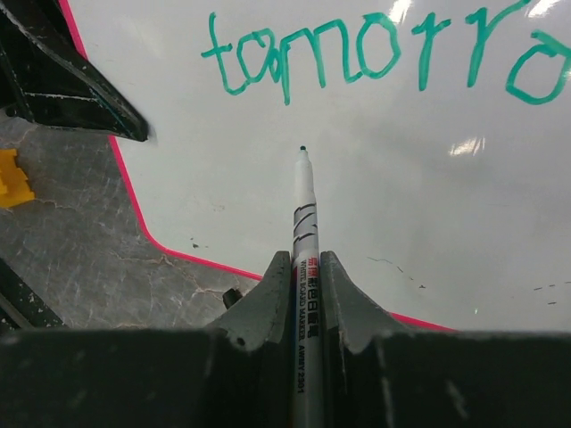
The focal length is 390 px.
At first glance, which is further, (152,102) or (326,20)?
(152,102)

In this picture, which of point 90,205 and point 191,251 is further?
point 90,205

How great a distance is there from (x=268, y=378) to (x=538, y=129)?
168 mm

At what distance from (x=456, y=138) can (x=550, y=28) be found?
5.7cm

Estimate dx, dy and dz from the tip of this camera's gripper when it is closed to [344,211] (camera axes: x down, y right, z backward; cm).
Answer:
(-1.9, 2.8, -9.0)

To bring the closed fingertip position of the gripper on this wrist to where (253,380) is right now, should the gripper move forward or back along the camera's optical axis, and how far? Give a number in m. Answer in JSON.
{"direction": "back", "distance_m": 0.099}

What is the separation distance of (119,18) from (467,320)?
11.31 inches

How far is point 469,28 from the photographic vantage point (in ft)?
0.509

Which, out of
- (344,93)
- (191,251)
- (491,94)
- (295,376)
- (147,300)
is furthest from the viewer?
(147,300)

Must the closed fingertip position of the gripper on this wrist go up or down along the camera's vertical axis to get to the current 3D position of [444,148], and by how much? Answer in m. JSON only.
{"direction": "up", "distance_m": 0.051}

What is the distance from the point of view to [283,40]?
194 mm

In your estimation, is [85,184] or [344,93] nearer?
[344,93]

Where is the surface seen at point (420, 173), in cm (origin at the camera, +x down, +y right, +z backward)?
(-2.2, 7.3, -20.2)

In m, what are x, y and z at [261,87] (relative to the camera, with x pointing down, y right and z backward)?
(-0.070, -0.013, -0.214)

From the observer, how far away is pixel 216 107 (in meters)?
0.235

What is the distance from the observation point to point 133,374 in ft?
0.107

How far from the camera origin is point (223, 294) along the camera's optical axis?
33.6 cm

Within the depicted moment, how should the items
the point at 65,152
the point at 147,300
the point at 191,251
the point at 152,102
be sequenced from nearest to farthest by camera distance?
the point at 152,102, the point at 191,251, the point at 147,300, the point at 65,152

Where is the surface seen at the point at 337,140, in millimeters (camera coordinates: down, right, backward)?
(-41, 29, -212)

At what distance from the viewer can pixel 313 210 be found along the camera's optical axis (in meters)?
0.153

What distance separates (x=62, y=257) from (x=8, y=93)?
0.185 m

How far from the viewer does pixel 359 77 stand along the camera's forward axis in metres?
0.187

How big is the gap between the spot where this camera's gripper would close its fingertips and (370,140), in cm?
8.7

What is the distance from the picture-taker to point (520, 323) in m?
0.232

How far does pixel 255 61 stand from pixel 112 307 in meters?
0.279

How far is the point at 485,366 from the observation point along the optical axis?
0.031m

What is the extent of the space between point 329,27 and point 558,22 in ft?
0.310
